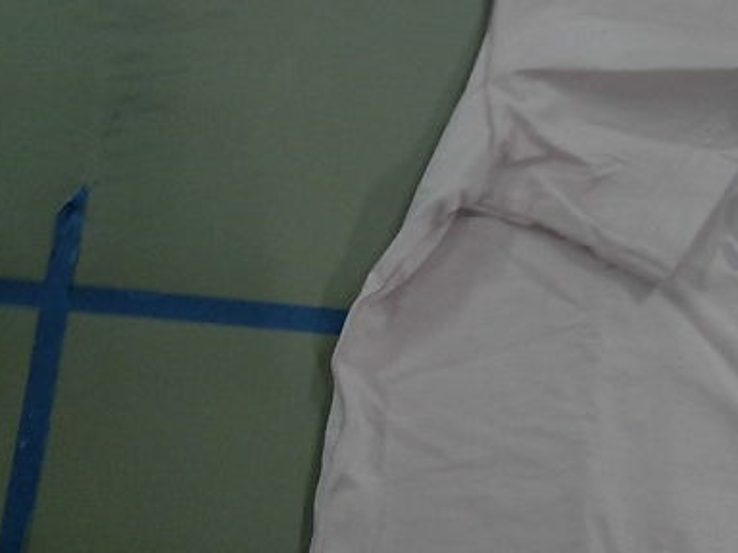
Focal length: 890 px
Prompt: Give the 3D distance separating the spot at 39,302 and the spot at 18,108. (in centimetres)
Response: 7.4

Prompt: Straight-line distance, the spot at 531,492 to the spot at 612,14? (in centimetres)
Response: 19.4

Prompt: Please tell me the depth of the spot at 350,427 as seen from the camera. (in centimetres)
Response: 31.5

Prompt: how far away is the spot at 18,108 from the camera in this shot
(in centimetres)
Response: 33.9

